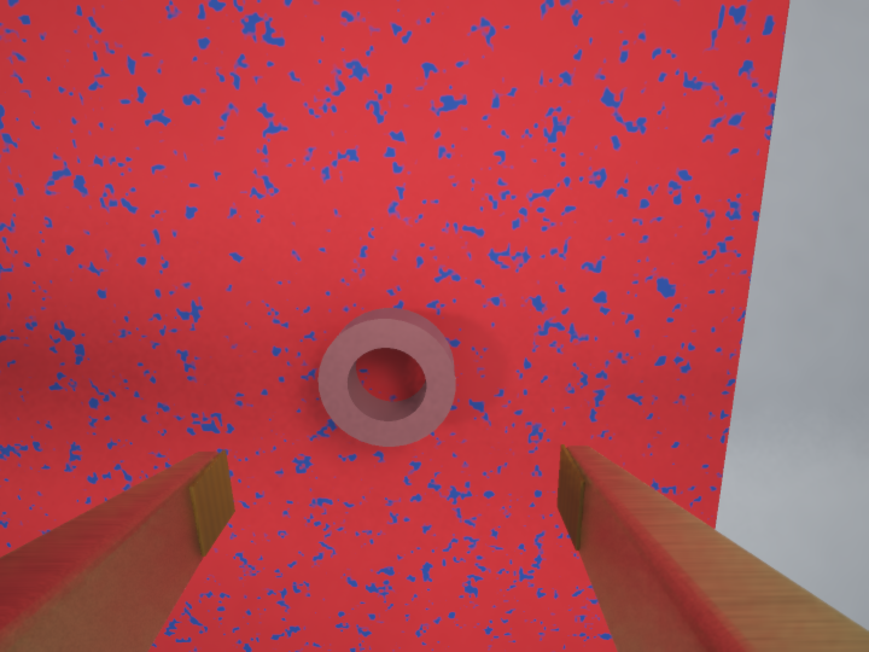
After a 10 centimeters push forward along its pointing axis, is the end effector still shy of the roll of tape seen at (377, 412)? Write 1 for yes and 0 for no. 0
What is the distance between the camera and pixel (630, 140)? I'd say 16.6 centimeters.
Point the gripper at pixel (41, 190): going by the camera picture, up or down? Up in the wrist-cam view.
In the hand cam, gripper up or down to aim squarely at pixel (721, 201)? Go up.
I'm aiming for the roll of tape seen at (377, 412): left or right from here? Left!
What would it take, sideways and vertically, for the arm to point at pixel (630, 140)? Jog 8.6 centimeters to the right and 8.9 centimeters up.
